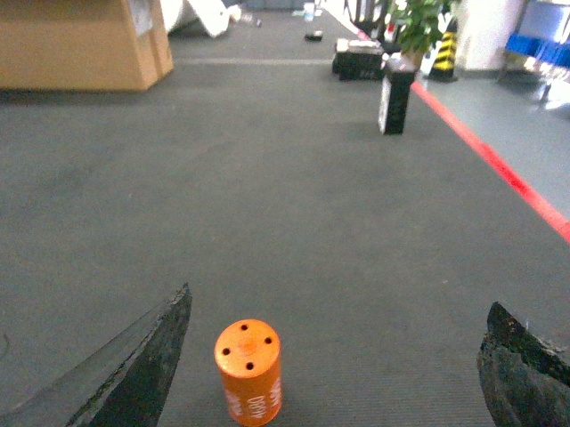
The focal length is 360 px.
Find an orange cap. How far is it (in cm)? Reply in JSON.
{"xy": [248, 347], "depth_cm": 24.7}
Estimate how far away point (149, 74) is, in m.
1.001
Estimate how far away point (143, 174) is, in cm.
60.9
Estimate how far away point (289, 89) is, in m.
1.011
